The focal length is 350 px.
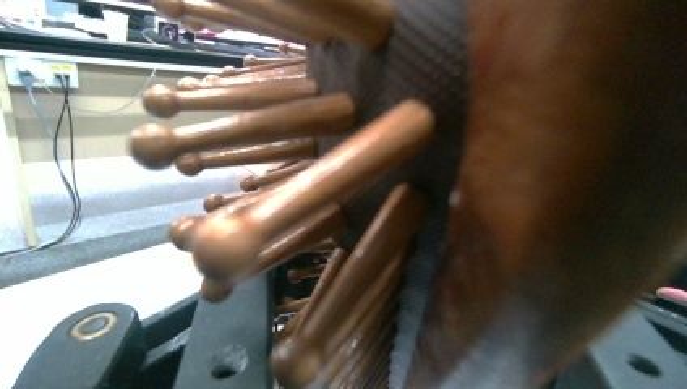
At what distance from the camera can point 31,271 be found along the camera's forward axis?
1.21 metres

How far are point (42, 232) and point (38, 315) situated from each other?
1326 mm

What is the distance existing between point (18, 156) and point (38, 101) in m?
0.21

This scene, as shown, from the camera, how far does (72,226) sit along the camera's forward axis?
139.3 centimetres

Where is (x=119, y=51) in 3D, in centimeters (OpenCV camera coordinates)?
(-58.8, -37.6, 91.3)

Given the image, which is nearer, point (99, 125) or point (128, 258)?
point (128, 258)

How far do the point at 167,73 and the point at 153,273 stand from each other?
119.8 centimetres

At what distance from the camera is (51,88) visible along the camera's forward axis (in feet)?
3.75

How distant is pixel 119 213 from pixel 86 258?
27.2cm

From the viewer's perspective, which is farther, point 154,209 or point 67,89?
point 154,209

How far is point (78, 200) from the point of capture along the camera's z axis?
1374mm

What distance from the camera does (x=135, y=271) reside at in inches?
16.10

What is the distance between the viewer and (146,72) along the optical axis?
131.1cm

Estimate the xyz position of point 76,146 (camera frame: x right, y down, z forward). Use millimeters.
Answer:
(-968, -175, 1266)

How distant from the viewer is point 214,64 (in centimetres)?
111.7

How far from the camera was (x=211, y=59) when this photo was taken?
1.10 meters

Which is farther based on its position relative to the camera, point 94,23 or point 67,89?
point 94,23

